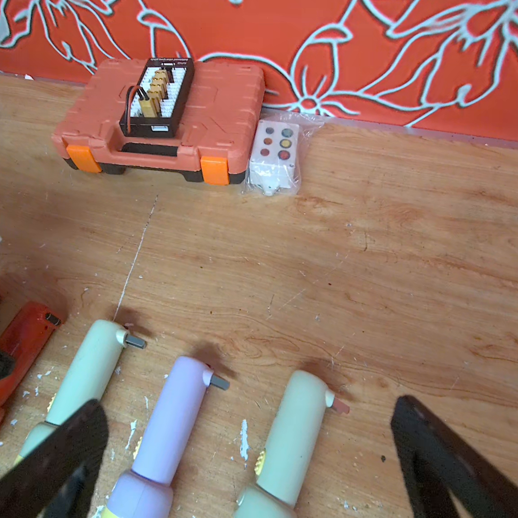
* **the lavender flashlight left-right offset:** left 3.2 inches
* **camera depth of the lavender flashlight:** 8.6 inches
